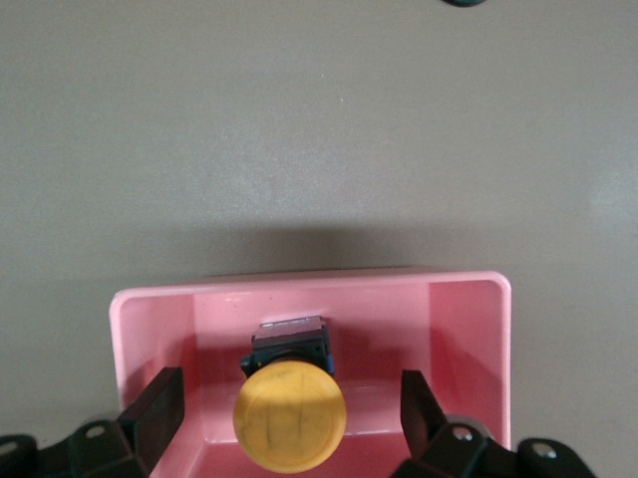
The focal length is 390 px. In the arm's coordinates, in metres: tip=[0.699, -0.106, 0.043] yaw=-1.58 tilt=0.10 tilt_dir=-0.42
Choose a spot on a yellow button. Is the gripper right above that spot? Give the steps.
Yellow button: pixel (290, 415)
Going straight down, the gripper lands at: (296, 380)
Error right in the picture ≈ -0.002 m
Error up in the picture ≈ 0.002 m
Picture right, in the arm's axes = (cos(yaw), sin(yaw)) = (cos(-1.58), sin(-1.58)) = (-0.009, -1.000)
Picture up, in the arm's axes = (-sin(yaw), cos(yaw)) = (1.000, -0.009)
Move = error right * picture right + error up * picture up = -0.002 * (-0.009, -1.000) + 0.002 * (1.000, -0.009) = (0.002, 0.002) m
New position = tip + move = (0.699, -0.106) + (0.002, 0.002) = (0.701, -0.104) m
Distance to move = sqrt(0.002^2 + 0.002^2) = 0.003 m
Lined up (within 0.02 m)? 0.003 < 0.02, so yes
